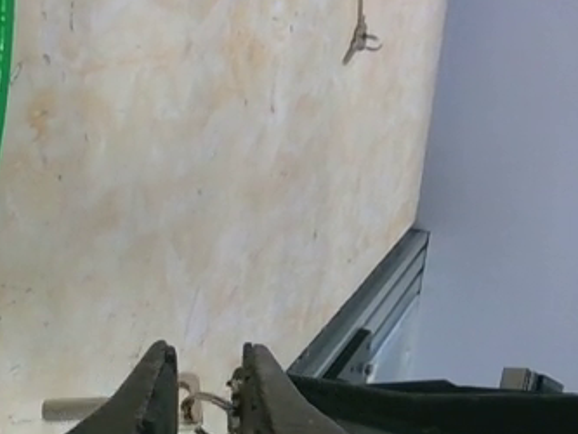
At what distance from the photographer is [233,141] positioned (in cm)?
31.2

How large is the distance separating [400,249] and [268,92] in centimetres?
39.5

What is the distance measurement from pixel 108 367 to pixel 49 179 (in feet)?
0.277

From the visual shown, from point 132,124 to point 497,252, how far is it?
57.4 centimetres

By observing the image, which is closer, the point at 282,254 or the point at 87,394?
the point at 87,394

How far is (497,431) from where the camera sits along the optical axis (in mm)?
151

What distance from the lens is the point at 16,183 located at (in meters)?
0.190

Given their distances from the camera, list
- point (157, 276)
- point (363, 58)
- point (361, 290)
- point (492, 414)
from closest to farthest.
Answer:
1. point (492, 414)
2. point (157, 276)
3. point (363, 58)
4. point (361, 290)

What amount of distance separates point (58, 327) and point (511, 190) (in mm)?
578

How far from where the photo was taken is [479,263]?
2.462 ft

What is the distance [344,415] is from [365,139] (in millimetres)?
356

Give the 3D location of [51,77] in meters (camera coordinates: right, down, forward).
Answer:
(-0.070, -0.041, 0.196)

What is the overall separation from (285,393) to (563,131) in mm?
629

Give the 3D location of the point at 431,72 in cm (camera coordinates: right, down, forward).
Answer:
(12.6, -12.9, 64.2)

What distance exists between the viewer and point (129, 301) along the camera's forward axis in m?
0.257

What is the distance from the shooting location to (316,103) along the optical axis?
0.396 meters

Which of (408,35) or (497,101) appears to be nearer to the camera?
(408,35)

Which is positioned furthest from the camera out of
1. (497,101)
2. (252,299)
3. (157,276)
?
(497,101)

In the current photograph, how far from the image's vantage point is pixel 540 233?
715 mm

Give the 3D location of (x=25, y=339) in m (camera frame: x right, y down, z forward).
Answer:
(-0.083, 0.039, 0.205)

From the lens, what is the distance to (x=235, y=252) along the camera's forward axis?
0.335 meters

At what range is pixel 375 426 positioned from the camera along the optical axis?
15.5cm

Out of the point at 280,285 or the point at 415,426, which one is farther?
the point at 280,285
